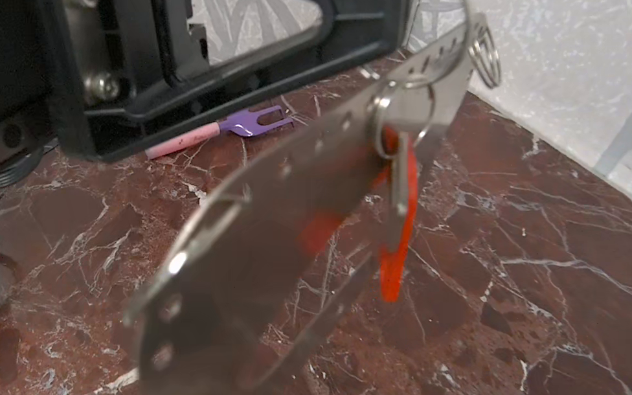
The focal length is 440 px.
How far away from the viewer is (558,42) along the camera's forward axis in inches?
26.42

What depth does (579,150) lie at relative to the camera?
2.249 ft

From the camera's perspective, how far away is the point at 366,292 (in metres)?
0.450

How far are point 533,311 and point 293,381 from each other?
0.789ft

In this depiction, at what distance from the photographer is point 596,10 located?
24.65 inches

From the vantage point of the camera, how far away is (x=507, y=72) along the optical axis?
74.4 centimetres

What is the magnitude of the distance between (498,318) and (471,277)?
4.4cm

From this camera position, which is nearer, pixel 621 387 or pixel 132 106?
pixel 132 106

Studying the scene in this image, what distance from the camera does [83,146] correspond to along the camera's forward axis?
4.15 inches

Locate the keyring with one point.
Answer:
(392,124)

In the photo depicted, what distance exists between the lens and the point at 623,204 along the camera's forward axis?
0.602m

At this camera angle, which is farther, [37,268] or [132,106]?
[37,268]

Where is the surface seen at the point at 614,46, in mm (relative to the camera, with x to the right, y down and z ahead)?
(348, -174, 622)

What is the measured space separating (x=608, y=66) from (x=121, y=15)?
2.224 feet

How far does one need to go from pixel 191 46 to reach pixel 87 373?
32.6 cm

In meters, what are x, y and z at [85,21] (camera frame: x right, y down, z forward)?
(-0.054, -0.039, 0.092)

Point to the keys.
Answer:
(399, 194)

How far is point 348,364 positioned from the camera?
39.6 cm

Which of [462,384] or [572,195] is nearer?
[462,384]
